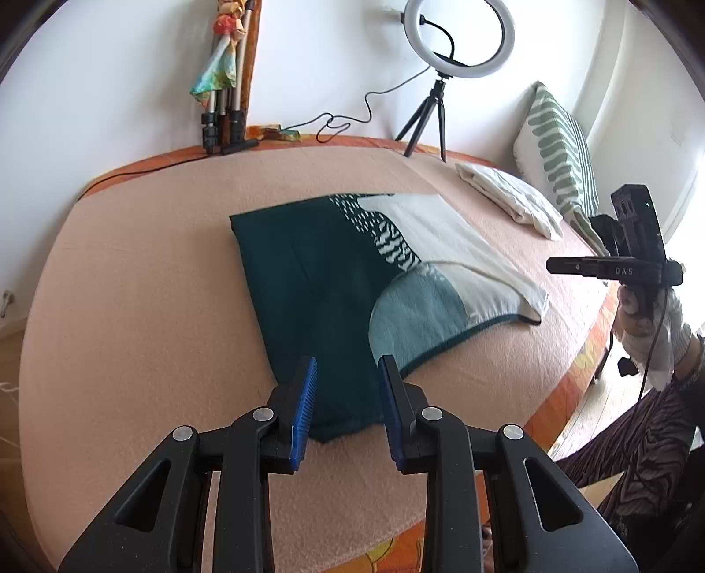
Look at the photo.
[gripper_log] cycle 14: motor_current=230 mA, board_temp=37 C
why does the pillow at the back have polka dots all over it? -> it doesn't have polka dots, it has green and white stripes.
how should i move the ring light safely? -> hold it by its little tripod stand and watch that the cable doesn't snag.
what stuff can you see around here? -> folded cloth, ring light, pillow, white fabric, covered table, gripper
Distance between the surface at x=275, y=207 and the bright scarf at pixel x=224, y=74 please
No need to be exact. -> about 0.30 m
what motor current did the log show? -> the log showed a motor current of 230 mA.
